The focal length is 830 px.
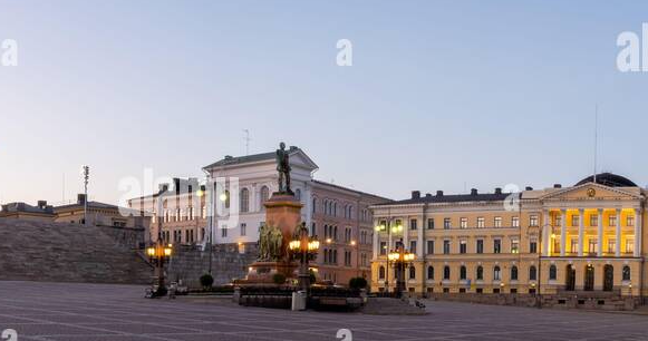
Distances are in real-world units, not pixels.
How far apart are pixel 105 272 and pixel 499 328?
36.4m

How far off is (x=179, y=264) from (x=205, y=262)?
323 centimetres

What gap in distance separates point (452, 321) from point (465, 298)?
46801 millimetres

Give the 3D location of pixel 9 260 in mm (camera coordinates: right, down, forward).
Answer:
(-22301, 6270, 56500)

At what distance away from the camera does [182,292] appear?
40457mm

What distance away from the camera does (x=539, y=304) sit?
223 ft

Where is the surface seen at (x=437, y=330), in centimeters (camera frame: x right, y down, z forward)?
(338, 486, 2582)

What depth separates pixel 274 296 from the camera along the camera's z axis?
3508cm

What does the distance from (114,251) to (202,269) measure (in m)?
7.44

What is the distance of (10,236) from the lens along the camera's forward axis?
203 ft

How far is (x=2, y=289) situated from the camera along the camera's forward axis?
132 feet

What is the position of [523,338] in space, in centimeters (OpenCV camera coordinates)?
(548, 472, 2423)

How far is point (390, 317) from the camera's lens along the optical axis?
3505 cm

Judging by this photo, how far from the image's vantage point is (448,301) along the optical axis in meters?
68.7

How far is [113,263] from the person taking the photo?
60451mm

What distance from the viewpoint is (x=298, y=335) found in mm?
20282

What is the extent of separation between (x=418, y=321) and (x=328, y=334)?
11.0 metres
